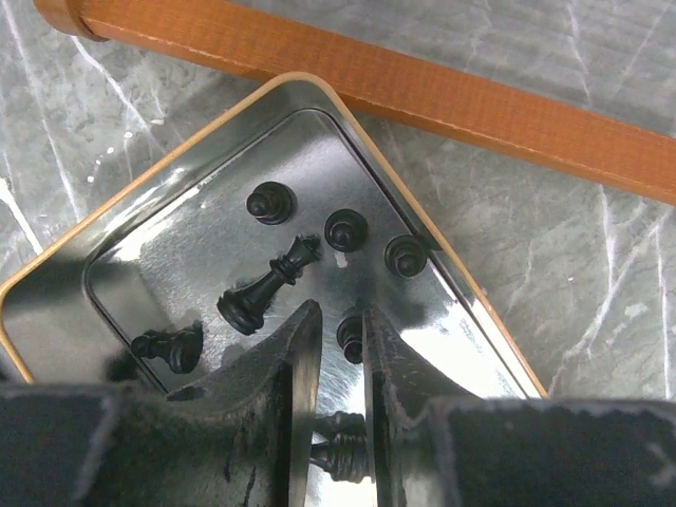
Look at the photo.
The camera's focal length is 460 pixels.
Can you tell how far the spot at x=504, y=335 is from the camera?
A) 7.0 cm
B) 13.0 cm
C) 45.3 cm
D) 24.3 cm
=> B
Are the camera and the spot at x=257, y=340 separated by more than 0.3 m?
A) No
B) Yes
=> A
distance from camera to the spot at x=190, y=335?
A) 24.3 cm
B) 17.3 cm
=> B
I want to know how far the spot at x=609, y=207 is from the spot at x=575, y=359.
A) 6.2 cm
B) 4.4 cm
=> A
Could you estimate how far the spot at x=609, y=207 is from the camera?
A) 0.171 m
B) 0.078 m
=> A
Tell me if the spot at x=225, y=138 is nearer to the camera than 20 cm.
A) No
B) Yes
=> B
